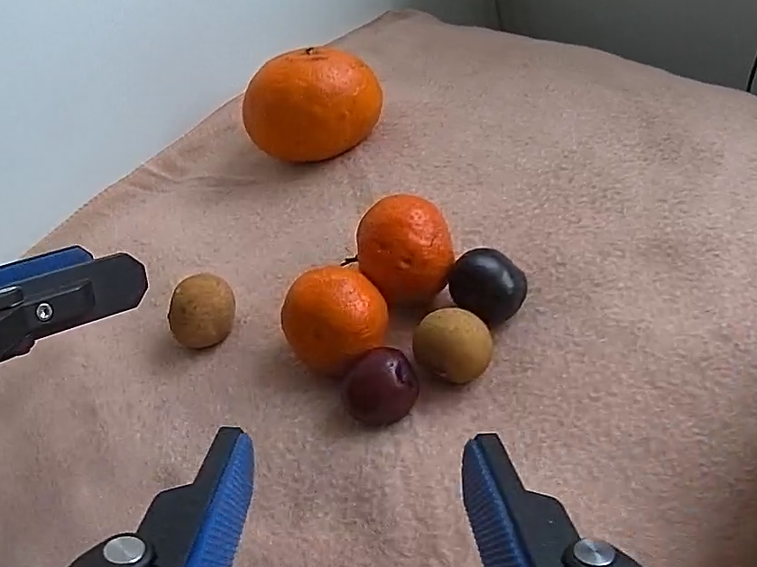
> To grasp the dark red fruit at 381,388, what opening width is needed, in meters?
0.025
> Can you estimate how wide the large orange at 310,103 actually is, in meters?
0.073
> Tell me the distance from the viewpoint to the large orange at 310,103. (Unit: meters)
0.258
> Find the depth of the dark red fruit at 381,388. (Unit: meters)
0.168
